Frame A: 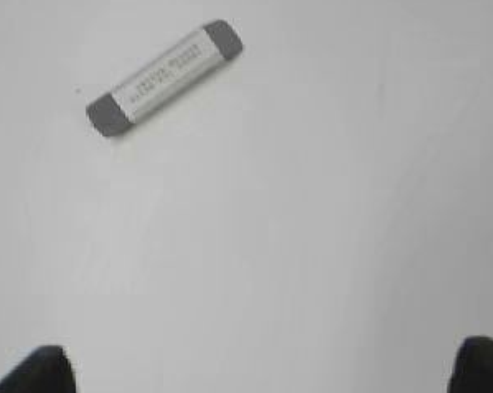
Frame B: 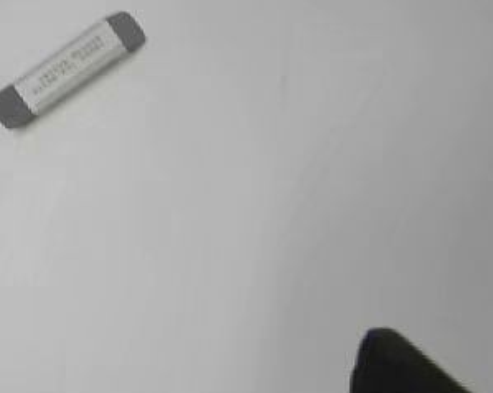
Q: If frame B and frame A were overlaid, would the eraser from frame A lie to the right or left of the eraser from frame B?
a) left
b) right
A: b
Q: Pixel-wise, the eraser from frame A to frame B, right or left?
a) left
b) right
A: a
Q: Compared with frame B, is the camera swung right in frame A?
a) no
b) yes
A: a
